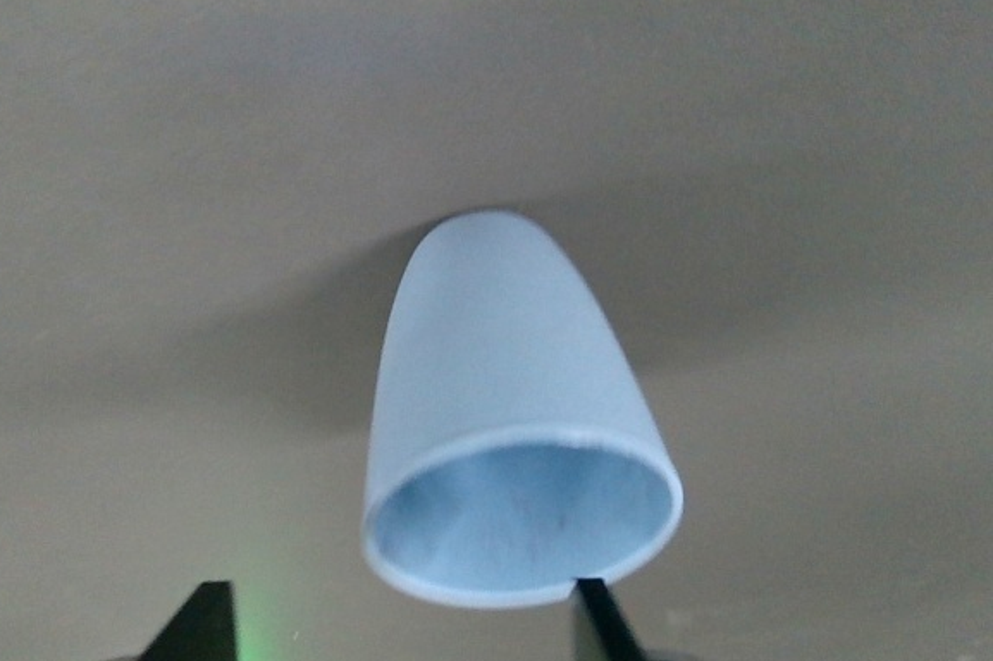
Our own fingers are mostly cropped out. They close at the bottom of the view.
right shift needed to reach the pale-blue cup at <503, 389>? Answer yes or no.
Yes.
